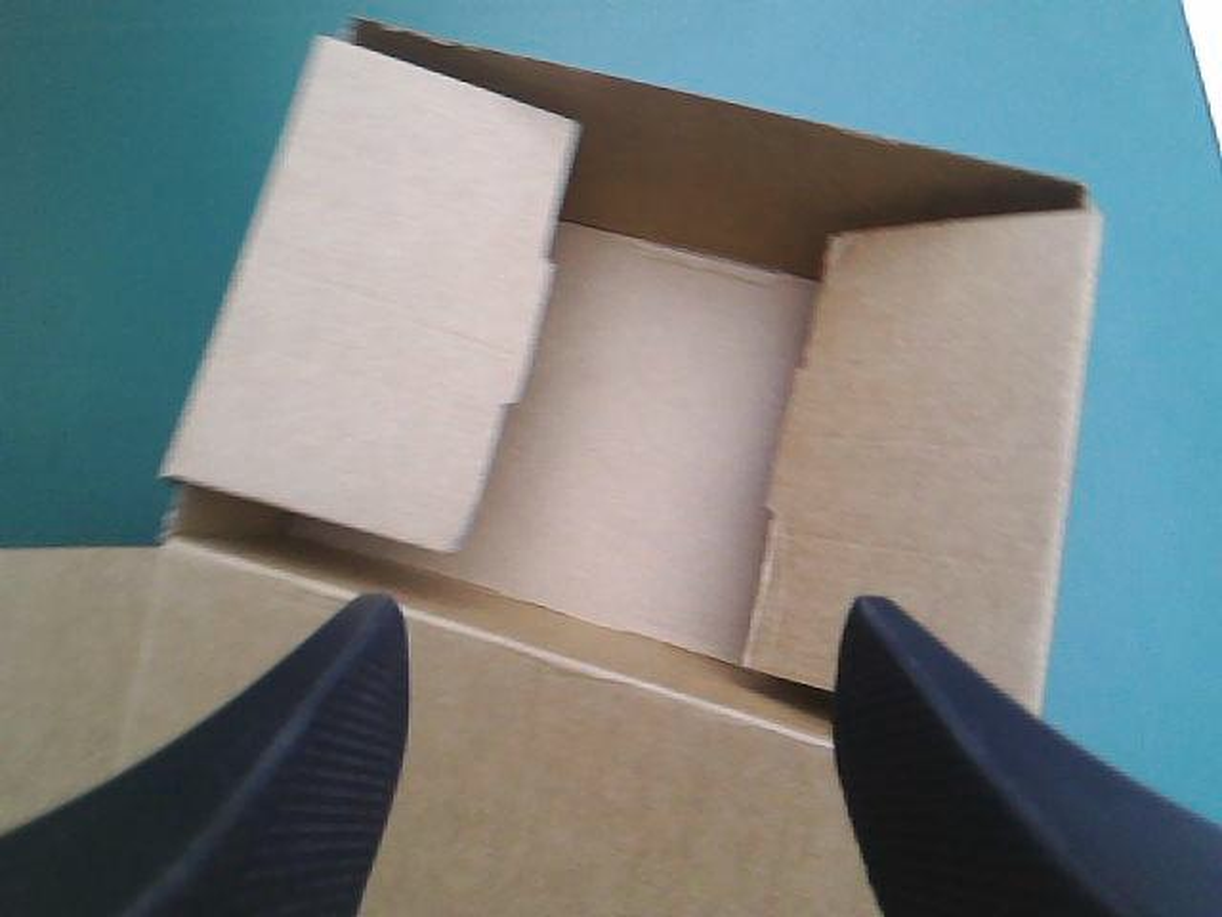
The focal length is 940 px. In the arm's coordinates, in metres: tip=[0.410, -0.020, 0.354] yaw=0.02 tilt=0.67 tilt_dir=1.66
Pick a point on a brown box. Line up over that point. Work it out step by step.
Brown box: pixel (650, 461)
Going straight down, the gripper lands at: (636, 692)
Error right in the picture ~ 0.003 m
Error up in the picture ~ 0.100 m
Picture right, in the arm's axes = (cos(yaw), sin(yaw)) = (cos(0.02), sin(0.02)) = (1.000, 0.020)
Picture up, in the arm's axes = (-sin(yaw), cos(yaw)) = (-0.020, 1.000)
Move = error right * picture right + error up * picture up = 0.003 * (1.000, 0.020) + 0.100 * (-0.020, 1.000) = (0.001, 0.100) m
Target = tip + move = (0.410, -0.020) + (0.001, 0.100) = (0.411, 0.080) m
Distance to move = sqrt(0.001**2 + 0.100**2) = 0.100 m
Lined up before moving (within 0.02 m)? 0.100 >= 0.02, so no
